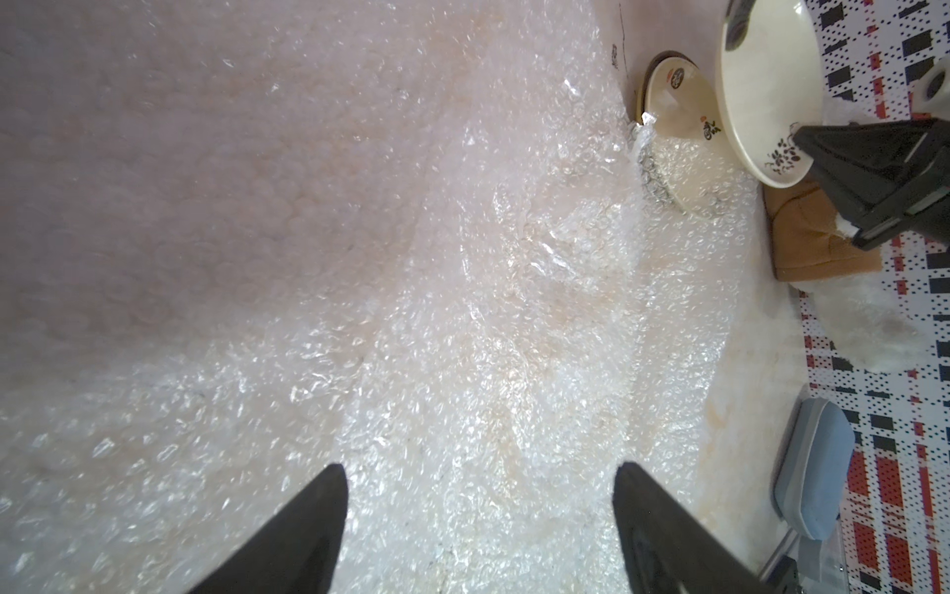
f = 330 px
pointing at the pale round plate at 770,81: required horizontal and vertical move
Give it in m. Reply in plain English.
Aiming the tool tip at the pale round plate at 770,81 without moving forward requires 0.253 m to the right and 0.112 m up.
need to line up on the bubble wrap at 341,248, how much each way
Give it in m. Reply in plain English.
The sideways and vertical offset from the gripper's axis to the bubble wrap at 341,248 is 0.072 m to the left and 0.029 m up.
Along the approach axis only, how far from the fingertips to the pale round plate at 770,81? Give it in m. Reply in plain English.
Along the tool axis, the pale round plate at 770,81 sits beyond the tool tip by 0.273 m.
